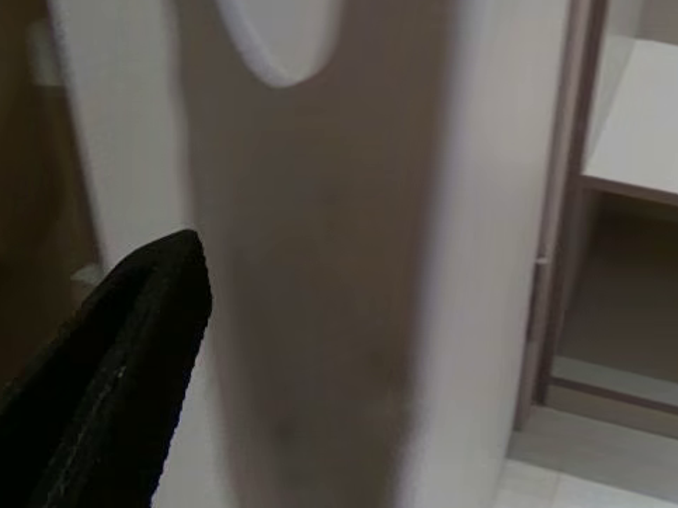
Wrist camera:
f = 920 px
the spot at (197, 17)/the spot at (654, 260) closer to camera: The spot at (197, 17).
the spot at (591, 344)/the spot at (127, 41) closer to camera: The spot at (127, 41).
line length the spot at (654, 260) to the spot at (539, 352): 46 cm.
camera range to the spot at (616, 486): 127 cm.
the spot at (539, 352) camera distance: 127 cm.
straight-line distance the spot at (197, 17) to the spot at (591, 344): 129 cm.
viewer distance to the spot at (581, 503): 125 cm.
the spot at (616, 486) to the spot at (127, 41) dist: 120 cm.
